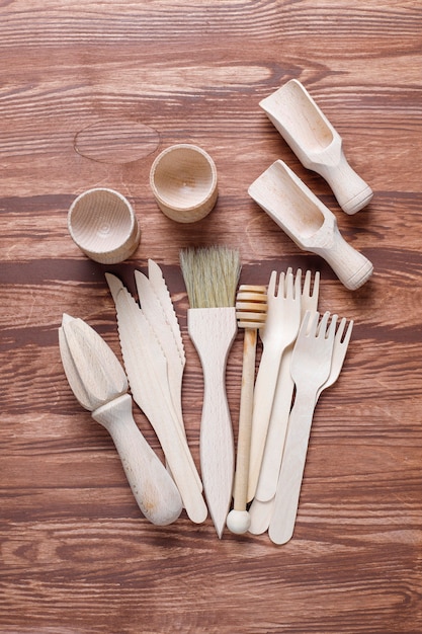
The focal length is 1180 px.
What's the distance between the wooden honey dipper at (251, 325) and the wooden pastry brush at (213, 355)?
That's roughly 3.0 centimeters.
The wooden pastry brush is how far from the camera?
70.5 centimeters.
Tell me the distance between the camera and the surface at (34, 362).
Estimated at 72.2 centimeters.
the depth at the small wooden cup at (184, 182)?
It's roughly 71.6 centimeters from the lens.
Distance of the wooden honey dipper from the lens?
Roughly 69.8 centimeters from the viewpoint.
Between the wooden fork at (279, 421) and the surface at (34, 362), how far is it?
15.4 centimeters or so.
